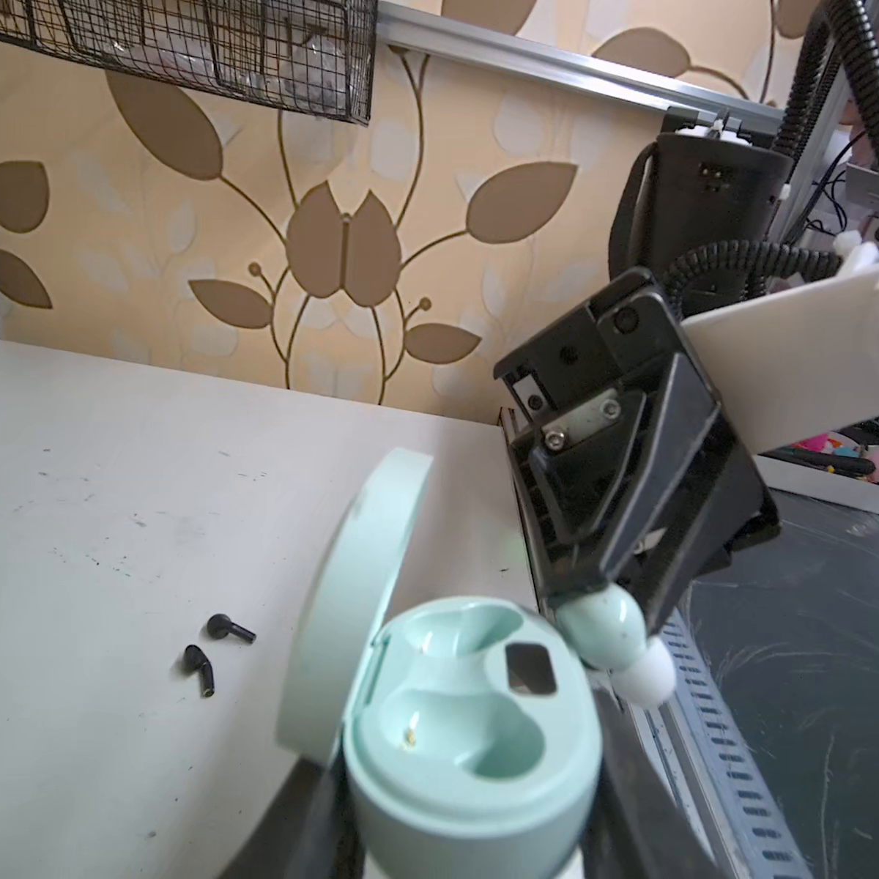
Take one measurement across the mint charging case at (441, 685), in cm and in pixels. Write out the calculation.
Actual size ≈ 4.2 cm
Edges: (344, 758), (537, 615)
Size in the image = √((537 - 344)² + (758 - 615)²) = 240 px
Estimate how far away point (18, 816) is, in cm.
23.1
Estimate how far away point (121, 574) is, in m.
0.358
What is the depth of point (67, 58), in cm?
50.2
